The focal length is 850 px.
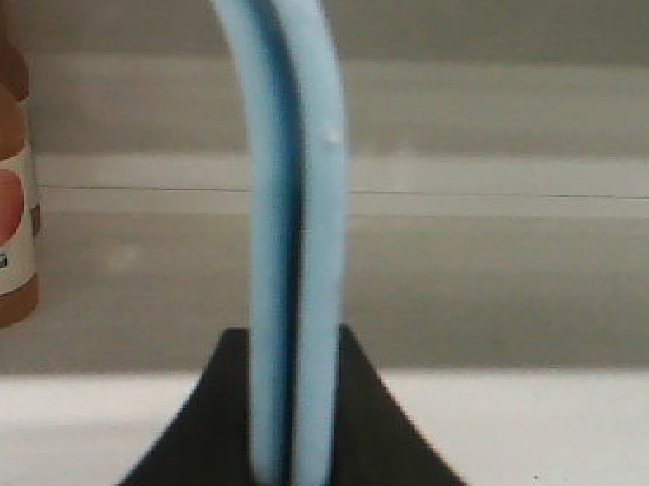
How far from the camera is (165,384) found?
0.452m

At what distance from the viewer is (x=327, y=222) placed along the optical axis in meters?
0.090

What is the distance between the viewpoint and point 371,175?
2.185 ft

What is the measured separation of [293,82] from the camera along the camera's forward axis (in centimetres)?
8.4

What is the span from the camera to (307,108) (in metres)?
0.085

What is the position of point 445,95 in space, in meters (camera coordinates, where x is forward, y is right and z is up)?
(0.629, 0.090, 0.109)

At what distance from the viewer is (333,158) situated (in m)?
0.087

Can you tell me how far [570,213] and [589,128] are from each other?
0.068 m

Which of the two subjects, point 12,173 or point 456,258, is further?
point 456,258

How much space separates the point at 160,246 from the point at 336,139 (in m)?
0.494

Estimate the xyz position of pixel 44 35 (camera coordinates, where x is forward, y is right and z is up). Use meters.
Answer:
(0.528, -0.178, 0.132)

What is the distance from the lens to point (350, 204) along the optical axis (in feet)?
2.103

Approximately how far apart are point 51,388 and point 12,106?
5.72 inches

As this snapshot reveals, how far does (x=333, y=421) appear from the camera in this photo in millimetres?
89

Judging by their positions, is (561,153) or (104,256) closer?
(104,256)

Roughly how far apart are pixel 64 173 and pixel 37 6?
5.28 inches

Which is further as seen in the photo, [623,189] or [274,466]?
[623,189]

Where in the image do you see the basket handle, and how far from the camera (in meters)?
[293, 191], 0.088 meters
